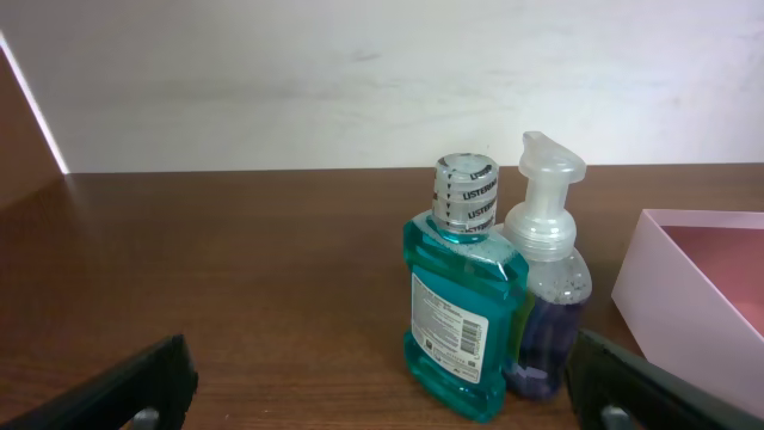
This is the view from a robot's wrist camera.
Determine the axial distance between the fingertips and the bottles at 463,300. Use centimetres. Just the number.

9.7

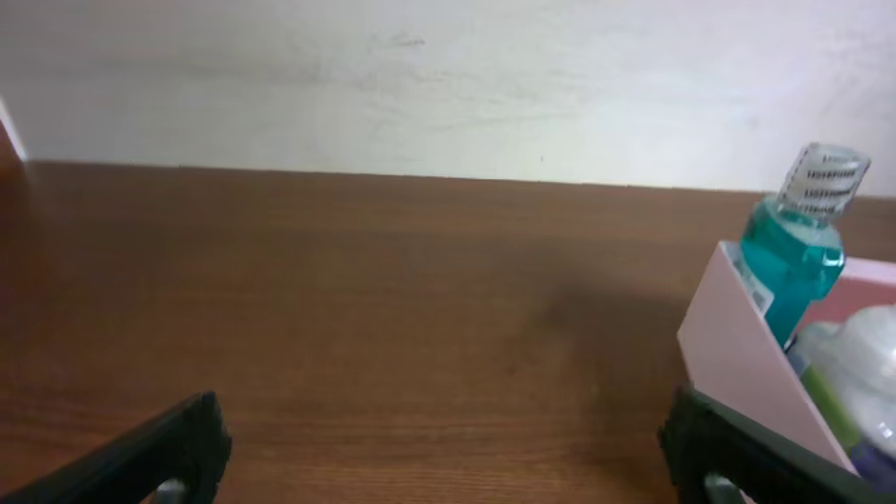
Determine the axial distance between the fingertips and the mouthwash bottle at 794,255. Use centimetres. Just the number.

16.0

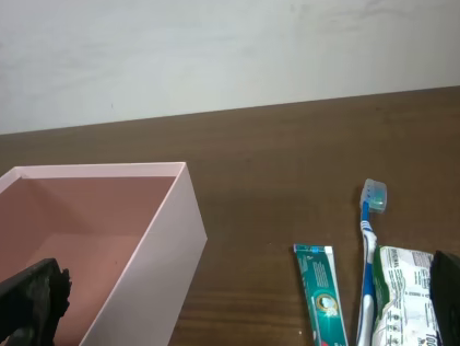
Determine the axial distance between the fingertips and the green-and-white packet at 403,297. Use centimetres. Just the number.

10.0

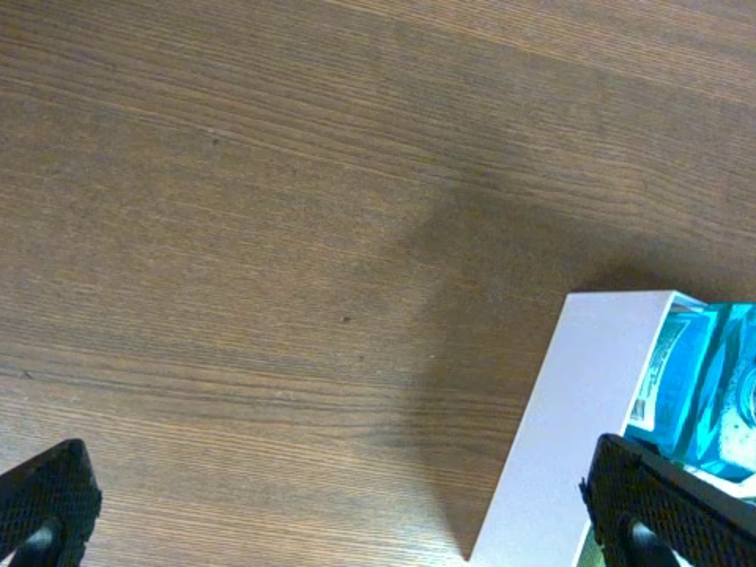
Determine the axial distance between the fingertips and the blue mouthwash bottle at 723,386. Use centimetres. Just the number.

10.1

